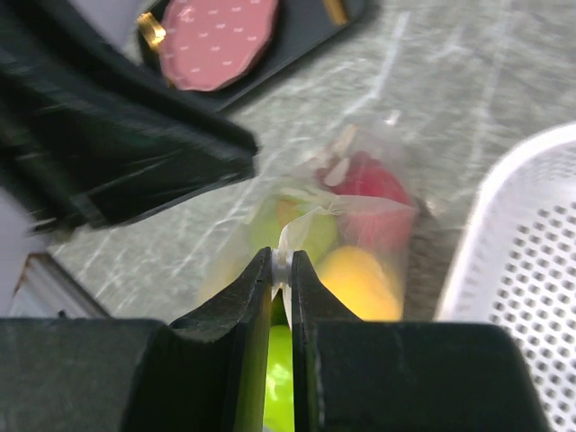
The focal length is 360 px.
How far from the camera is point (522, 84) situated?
328mm

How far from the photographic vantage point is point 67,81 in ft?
0.441

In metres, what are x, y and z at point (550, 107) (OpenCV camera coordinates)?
(0.231, -0.096, 0.316)

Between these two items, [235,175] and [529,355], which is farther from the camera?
[529,355]

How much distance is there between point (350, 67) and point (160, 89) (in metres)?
0.294

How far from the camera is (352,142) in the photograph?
0.398 m

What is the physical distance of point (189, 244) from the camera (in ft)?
1.620

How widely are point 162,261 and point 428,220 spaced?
37.0cm

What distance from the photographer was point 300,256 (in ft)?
0.436

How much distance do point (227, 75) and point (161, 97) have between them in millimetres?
332

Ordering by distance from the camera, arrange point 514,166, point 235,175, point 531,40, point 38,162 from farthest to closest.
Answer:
point 531,40, point 514,166, point 235,175, point 38,162

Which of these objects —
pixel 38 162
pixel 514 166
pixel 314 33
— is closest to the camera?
pixel 38 162

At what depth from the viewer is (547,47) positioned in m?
0.322

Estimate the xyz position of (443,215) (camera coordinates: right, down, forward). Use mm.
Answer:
(146, 1, 348)

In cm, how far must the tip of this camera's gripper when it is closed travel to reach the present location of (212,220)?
34.7

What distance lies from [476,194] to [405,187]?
0.219ft

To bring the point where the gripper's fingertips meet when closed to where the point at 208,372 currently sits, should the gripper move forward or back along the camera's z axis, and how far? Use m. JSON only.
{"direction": "back", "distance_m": 0.098}

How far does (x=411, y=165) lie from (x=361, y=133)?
0.221 ft

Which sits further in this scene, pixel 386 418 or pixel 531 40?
pixel 531 40

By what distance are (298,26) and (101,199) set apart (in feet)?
1.240

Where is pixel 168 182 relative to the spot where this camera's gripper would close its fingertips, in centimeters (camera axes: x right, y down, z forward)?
(-5.7, -3.4, 2.7)

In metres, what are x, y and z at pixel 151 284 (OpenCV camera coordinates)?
(-0.211, 0.104, 0.520)

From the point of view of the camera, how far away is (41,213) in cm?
15.7

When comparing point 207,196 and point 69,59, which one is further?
point 207,196

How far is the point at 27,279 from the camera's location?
0.666 meters

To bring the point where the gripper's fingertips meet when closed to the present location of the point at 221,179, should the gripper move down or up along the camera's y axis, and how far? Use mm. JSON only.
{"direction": "up", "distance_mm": 36}

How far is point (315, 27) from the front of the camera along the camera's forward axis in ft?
1.434
